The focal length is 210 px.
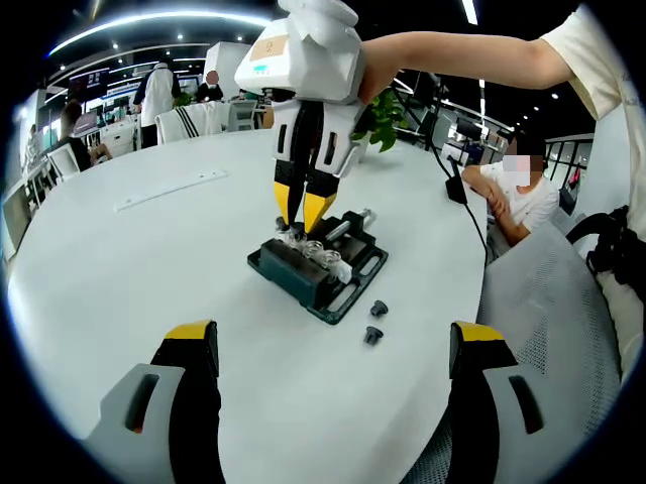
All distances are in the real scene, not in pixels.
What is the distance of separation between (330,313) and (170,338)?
16.2cm

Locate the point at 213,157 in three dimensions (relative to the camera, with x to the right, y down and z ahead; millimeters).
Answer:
(-371, -244, 569)

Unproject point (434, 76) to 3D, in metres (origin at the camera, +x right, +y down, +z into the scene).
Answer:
(0.945, -1.460, 1.386)

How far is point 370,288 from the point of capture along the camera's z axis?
25.4 centimetres

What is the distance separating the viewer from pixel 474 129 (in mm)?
3011

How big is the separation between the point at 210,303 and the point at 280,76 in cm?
21.2

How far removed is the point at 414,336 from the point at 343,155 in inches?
7.66

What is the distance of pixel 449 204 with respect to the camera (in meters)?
0.582

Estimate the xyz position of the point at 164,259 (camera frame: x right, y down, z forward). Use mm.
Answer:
(-222, 33, 219)

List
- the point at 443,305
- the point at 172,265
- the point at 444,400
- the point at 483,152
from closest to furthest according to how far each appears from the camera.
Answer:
the point at 444,400 < the point at 172,265 < the point at 443,305 < the point at 483,152

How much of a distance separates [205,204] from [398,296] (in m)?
0.357

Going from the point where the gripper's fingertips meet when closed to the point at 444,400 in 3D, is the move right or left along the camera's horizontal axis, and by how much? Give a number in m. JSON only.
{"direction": "right", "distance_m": 0.105}

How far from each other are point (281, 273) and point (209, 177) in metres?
0.377

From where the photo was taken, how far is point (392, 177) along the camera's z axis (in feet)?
2.182

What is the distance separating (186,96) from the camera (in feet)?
6.949

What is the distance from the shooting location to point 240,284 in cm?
22.1

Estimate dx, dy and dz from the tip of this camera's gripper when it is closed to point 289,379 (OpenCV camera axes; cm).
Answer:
(-3.9, 6.3, 3.2)

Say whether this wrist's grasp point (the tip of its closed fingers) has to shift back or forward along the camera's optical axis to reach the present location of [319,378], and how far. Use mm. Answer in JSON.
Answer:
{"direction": "forward", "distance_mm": 37}

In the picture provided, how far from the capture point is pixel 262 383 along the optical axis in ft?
0.456

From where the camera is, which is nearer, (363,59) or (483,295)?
(363,59)

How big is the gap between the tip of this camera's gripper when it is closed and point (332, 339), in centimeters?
8.4

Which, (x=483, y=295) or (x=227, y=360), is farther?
(x=483, y=295)

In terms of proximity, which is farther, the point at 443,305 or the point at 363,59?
the point at 443,305

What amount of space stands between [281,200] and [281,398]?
18.0 cm

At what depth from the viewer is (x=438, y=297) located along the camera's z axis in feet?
0.836

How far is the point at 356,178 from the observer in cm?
58.1

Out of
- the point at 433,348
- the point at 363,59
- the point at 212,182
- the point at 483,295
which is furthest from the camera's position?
the point at 212,182
